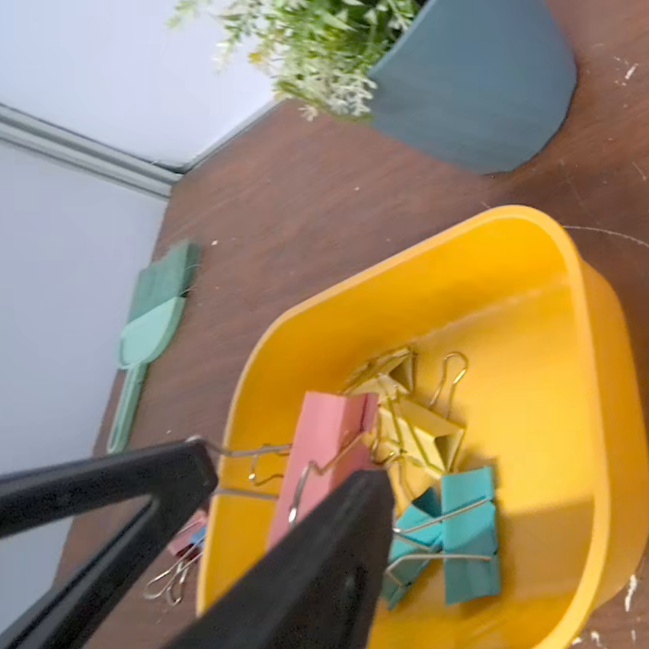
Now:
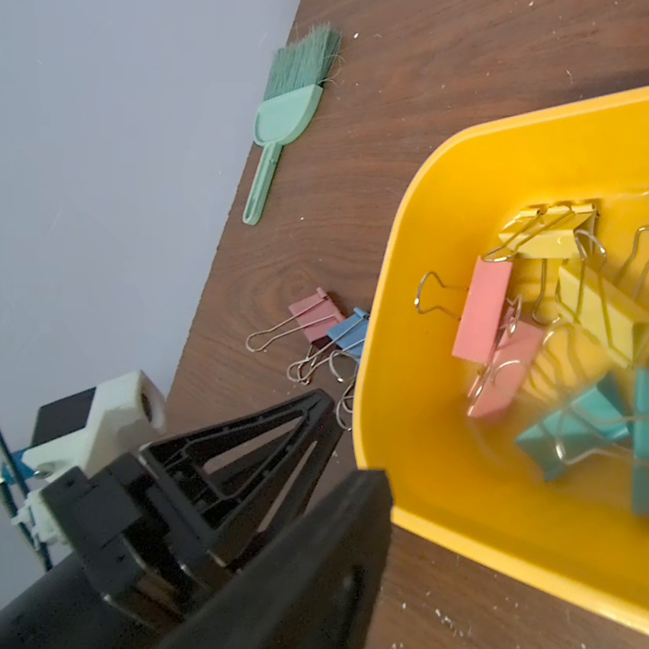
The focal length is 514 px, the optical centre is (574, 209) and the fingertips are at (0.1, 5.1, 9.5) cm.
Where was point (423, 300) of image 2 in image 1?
[259, 473]
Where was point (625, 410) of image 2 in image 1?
[434, 514]
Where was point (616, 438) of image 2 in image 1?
[437, 544]
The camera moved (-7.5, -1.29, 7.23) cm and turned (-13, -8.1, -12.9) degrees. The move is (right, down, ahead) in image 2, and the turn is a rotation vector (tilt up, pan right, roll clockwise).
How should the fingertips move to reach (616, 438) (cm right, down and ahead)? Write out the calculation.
In image 1: (437, 544)
Lens distortion: small
Without the rotation = (437, 544) rotated by (13, 8.1, 12.9) degrees = (473, 365)
Parallax in x = 473 - 616 = -143 px
Pixels from centre = 473 - 574 = -101 px
Depth = (focal length * move right - pixels from centre * move ahead) / parallax = (514 * (-7.5) - (-101) * 7.23) / (-143) = (-3855 - (-730.23)) / (-143) = -3124.77 / (-143) = 21.9 cm
Right of the camera ≈ 1.8 cm
Down from the camera ≈ 9.1 cm
From the fingertips = (right, down, depth) - fingertips = (1.8, 9.1, 21.9) - (0.1, 5.1, 9.5) = (1.7, 4.0, 12.4) cm
Is that point where the fingertips would close? no
